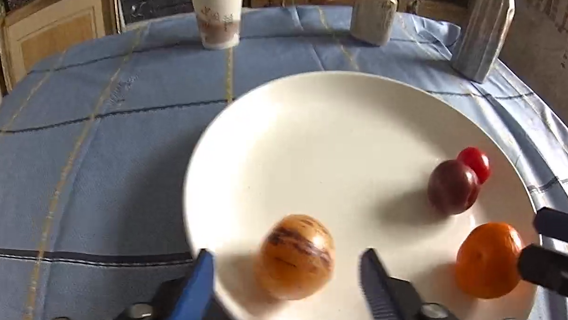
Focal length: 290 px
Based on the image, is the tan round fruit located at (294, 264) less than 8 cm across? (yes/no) yes
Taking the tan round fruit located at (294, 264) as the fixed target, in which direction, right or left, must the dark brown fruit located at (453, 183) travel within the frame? left
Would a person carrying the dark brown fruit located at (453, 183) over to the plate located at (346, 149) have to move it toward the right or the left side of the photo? left
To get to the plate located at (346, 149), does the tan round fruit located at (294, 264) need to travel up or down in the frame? up
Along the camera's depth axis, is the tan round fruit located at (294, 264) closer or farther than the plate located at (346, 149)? closer
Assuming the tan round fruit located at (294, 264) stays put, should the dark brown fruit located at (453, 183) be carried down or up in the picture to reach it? down
